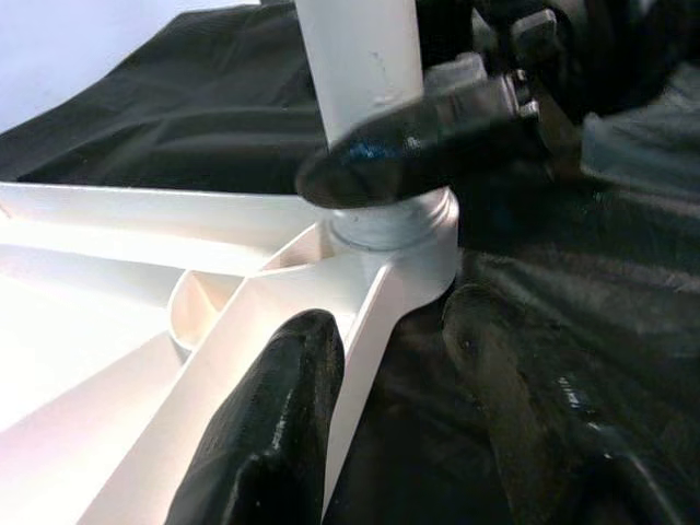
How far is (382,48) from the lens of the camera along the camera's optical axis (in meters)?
0.130

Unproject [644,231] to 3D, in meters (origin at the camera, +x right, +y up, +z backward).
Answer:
(0.127, 0.013, -0.194)

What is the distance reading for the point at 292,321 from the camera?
90mm

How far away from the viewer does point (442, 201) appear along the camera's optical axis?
0.171m

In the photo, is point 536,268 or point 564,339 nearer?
point 564,339

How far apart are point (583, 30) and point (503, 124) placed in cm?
3.4

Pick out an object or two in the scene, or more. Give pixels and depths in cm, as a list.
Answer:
- socket [398, 223]: 16.4 cm

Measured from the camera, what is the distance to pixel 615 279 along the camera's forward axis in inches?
7.17

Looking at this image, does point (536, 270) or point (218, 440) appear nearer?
point (218, 440)

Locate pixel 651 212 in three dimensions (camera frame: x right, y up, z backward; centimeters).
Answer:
(13.3, 2.2, -19.9)

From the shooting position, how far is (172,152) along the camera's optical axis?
0.336 metres

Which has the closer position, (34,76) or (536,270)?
(536,270)

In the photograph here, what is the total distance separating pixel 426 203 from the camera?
0.164 meters

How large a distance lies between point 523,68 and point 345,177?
0.193ft

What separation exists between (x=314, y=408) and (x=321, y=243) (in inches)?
4.51

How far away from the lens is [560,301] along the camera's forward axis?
0.181 metres

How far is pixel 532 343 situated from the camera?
0.070 m

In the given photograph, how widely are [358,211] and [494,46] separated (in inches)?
2.70
